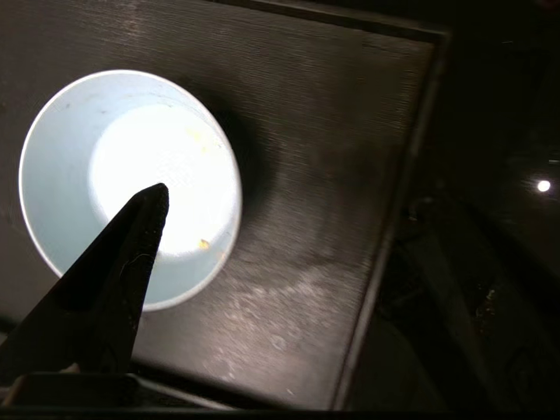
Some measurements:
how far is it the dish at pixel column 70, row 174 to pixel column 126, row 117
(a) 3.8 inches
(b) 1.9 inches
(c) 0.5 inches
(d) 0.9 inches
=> b
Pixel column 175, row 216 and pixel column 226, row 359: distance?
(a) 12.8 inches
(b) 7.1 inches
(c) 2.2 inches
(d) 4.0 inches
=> d
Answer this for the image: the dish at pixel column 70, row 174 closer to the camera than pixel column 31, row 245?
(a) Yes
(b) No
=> a
